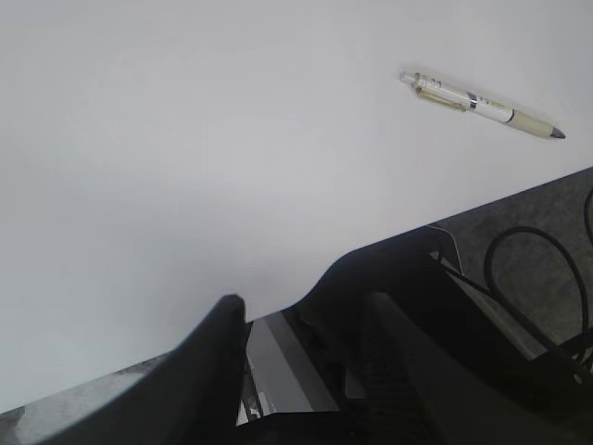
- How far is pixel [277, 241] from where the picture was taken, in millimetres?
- roughly 328 mm
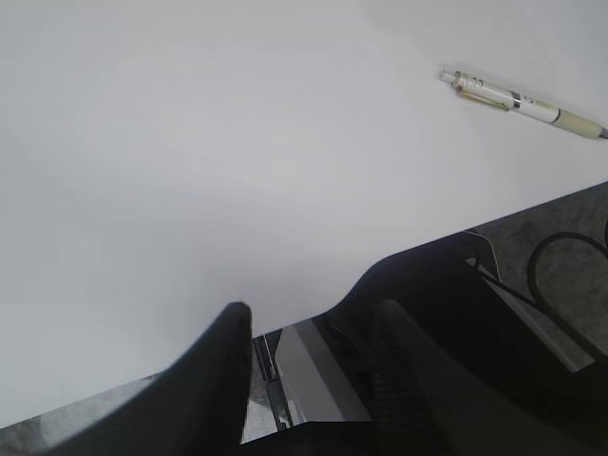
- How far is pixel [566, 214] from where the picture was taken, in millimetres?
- roughly 1263 mm
